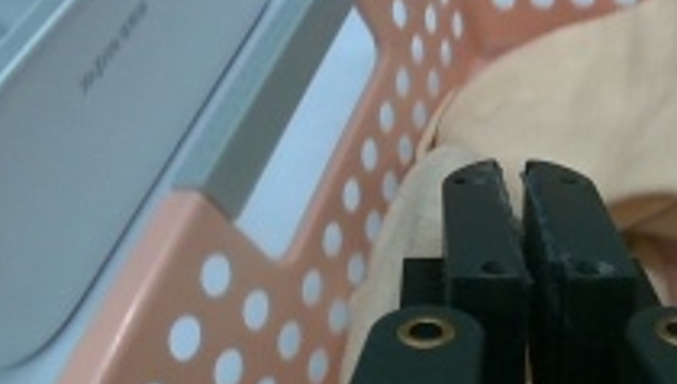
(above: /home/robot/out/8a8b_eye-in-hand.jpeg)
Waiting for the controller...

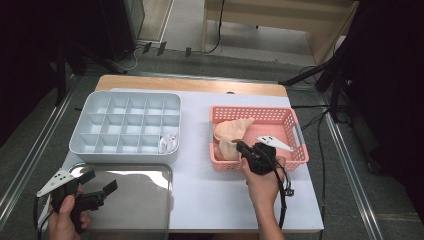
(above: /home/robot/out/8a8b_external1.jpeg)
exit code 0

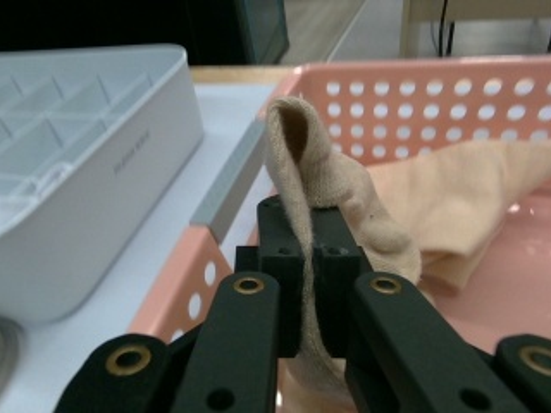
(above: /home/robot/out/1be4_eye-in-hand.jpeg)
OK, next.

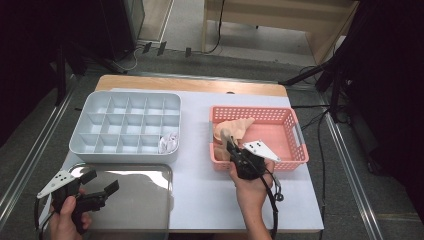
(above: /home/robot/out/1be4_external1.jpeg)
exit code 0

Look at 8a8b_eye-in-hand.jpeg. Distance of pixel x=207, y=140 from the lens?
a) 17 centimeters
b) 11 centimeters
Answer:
a
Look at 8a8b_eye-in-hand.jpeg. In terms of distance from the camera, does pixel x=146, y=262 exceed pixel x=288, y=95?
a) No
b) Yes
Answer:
a
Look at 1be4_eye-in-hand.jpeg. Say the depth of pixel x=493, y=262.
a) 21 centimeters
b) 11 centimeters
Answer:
a
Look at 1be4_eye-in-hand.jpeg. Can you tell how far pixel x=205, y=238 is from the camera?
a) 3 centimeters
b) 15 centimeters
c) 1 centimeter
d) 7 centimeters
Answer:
b
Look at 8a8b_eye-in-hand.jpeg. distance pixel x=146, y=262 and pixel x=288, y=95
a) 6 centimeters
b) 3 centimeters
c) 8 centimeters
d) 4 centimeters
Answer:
a
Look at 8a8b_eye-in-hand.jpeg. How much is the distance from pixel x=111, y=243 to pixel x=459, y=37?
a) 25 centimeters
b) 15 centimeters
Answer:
b
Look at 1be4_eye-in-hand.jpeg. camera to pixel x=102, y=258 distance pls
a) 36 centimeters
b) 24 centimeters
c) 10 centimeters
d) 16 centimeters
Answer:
b
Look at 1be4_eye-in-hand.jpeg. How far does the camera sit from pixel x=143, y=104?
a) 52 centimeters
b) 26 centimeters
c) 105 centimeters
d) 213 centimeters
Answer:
b
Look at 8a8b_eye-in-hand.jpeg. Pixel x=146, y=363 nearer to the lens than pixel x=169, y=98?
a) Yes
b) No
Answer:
a
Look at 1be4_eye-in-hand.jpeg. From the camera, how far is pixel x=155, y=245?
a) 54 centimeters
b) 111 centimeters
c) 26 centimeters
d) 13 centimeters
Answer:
c
